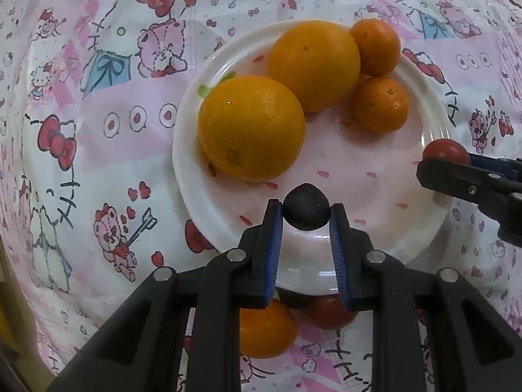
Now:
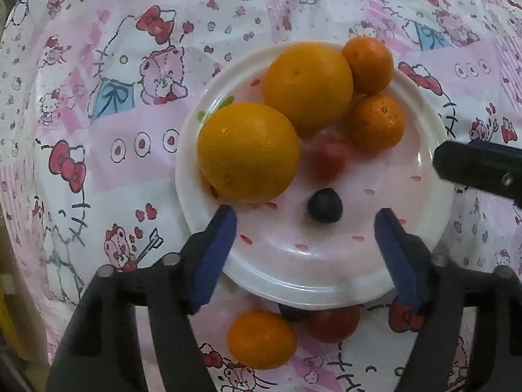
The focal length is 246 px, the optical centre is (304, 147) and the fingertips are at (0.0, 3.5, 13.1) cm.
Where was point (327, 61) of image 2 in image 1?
[336, 39]
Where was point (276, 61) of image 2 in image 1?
[283, 36]
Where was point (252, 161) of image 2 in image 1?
[258, 135]
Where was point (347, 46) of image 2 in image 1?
[355, 27]
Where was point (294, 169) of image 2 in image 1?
[298, 147]
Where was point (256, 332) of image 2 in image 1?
[255, 319]
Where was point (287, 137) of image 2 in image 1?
[295, 111]
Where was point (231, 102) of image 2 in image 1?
[233, 76]
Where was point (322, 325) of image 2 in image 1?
[321, 312]
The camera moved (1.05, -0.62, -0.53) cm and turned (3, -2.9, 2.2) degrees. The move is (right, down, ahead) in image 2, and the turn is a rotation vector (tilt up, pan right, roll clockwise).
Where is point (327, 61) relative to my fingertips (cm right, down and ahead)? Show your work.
In image 1: (336, 39)
Lens distortion: too large to triangulate
Depth: about 15.2 cm
Right of the camera: about 1.5 cm
Down from the camera: about -5.6 cm
Offset = (right, down, depth) - fingertips = (1.5, -5.6, 15.2) - (0.0, 3.5, 13.1) = (1.5, -9.1, 2.1) cm
Between the fingers? no
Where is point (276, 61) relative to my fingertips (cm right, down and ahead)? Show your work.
In image 1: (283, 36)
Lens distortion: small
With the camera's turn undone = (283, 36) rotated by (-3, 2.9, -2.2) degrees = (292, 52)
Parallax in x = 292 - 276 = 16 px
Pixels from centre = 292 - 304 = -12 px
Depth = (focal length * move right - pixels from centre * move ahead) / parallax = (246 * 1.05 - (-12) * (-0.53)) / 16 = (258.3 - 6.36) / 16 = 251.94 / 16 = 15.7 cm
Right of the camera: about -1.9 cm
Down from the camera: about -5.8 cm
Offset = (right, down, depth) - fingertips = (-1.9, -5.8, 15.7) - (0.0, 3.5, 13.1) = (-1.9, -9.3, 2.6) cm
Between the fingers? no
